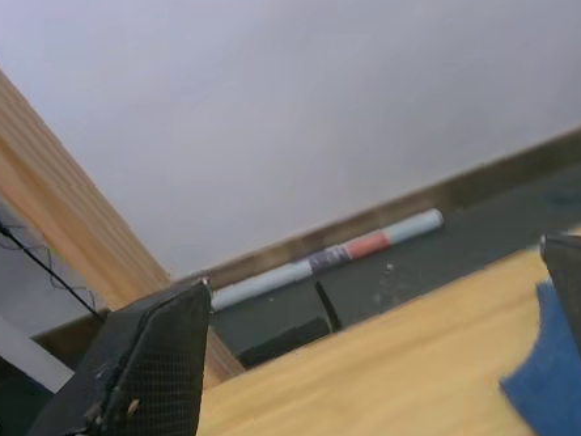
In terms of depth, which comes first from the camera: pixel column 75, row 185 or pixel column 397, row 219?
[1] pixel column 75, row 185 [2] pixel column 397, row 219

[1]

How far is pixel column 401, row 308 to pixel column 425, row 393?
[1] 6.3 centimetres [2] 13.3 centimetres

[1]

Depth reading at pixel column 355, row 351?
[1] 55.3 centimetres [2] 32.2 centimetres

[2]

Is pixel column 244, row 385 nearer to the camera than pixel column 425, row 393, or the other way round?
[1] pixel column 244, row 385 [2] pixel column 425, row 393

[2]

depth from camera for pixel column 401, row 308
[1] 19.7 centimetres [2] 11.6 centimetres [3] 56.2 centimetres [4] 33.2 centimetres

[4]

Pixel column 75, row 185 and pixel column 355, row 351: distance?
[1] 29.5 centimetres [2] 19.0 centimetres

[2]

